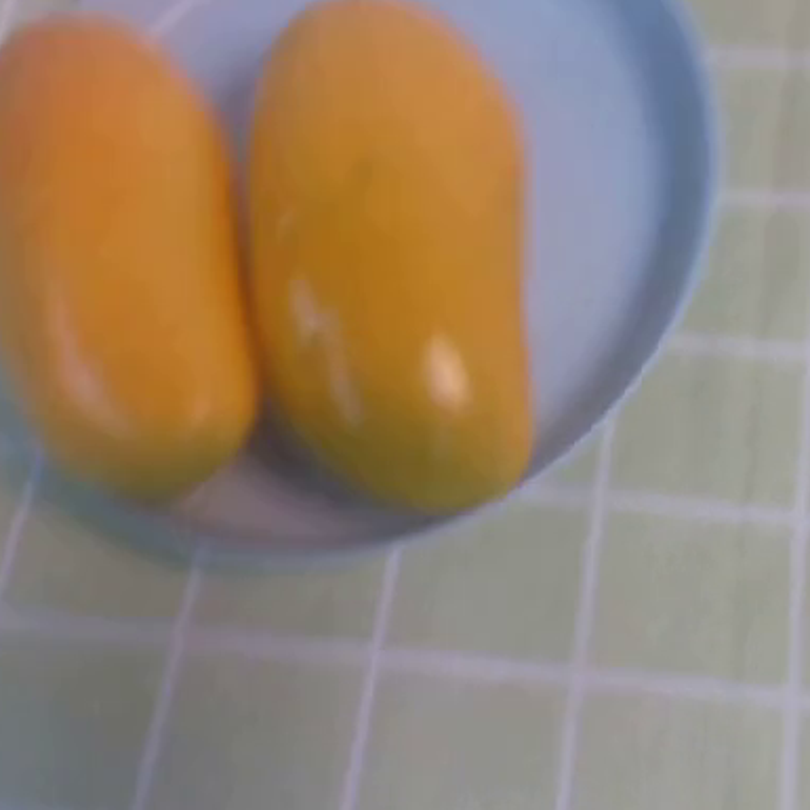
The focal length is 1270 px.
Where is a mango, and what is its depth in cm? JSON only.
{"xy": [388, 150], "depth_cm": 29.4}
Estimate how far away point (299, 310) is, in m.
0.288
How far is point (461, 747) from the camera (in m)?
0.303
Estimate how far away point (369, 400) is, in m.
0.286
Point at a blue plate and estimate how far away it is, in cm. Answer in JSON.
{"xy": [579, 24], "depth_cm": 36.4}
